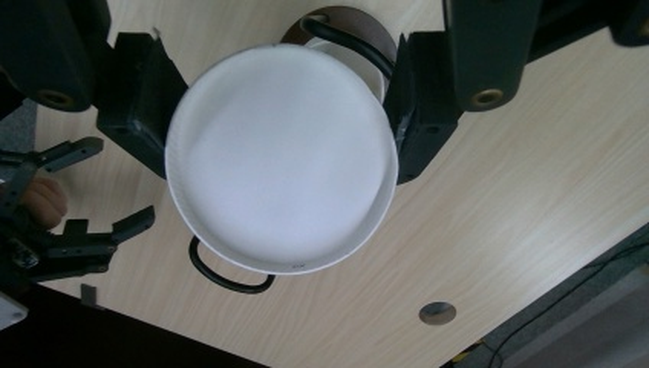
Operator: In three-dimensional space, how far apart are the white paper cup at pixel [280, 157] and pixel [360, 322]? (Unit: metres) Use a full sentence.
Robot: The real-world distance between the white paper cup at pixel [280, 157] and pixel [360, 322] is approximately 0.434 m.
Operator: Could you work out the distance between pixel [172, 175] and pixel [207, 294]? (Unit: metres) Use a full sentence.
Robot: Measured point to point, pixel [172, 175] and pixel [207, 294] are 0.419 m apart.
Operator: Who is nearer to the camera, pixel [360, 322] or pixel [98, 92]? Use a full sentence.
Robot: Between pixel [360, 322] and pixel [98, 92], the one that comes first in depth is pixel [98, 92].
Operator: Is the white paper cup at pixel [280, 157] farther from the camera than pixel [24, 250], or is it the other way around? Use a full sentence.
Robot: Between the white paper cup at pixel [280, 157] and pixel [24, 250], the more distant from the lens is pixel [24, 250].
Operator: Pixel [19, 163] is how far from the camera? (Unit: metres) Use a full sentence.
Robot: The estimated depth of pixel [19, 163] from the camera is 0.235 m.
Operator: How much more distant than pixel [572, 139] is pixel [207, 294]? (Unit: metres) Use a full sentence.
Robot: The difference in camera distance, pixel [207, 294] minus pixel [572, 139], is 0.145 m.
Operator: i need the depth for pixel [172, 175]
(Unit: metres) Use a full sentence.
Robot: Looking through the camera, pixel [172, 175] is about 0.079 m away.
